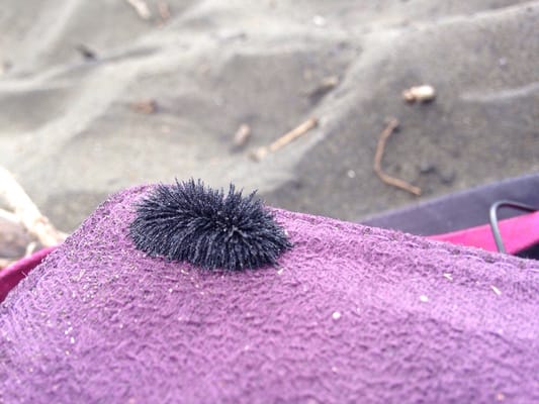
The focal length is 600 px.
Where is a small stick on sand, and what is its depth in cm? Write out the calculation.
Position in the image: (379, 161)
Edge pixels: (382, 130), (401, 189)
Size in pixels = √((401 - 382)² + (189 - 130)²) = 62 px
True size ≈ 4.5 cm
Depth = focal length × true size / size in pixels = 600 × 4.5 / 62 = 43.5 cm
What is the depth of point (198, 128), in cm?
52.3
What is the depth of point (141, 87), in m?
0.557
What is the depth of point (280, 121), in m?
0.504
